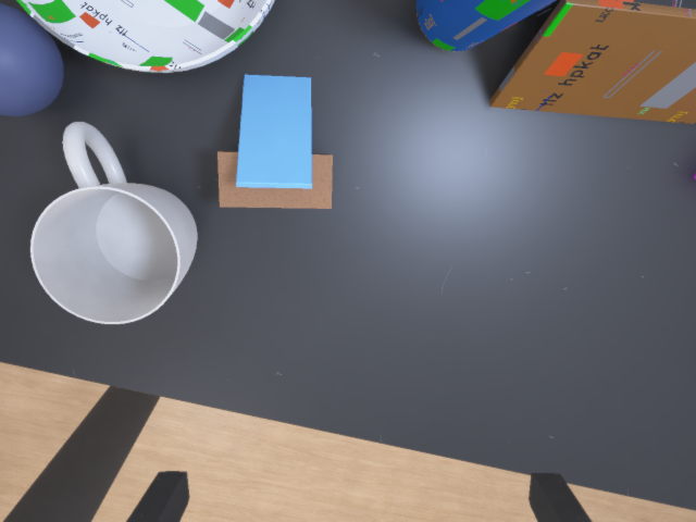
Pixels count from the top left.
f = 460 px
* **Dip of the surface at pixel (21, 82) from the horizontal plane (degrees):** 50
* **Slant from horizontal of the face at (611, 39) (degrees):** 61
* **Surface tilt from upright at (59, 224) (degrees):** 2
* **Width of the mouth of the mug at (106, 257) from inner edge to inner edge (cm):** 7.2
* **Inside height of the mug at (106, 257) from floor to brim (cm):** 6.4
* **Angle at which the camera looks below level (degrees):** 75
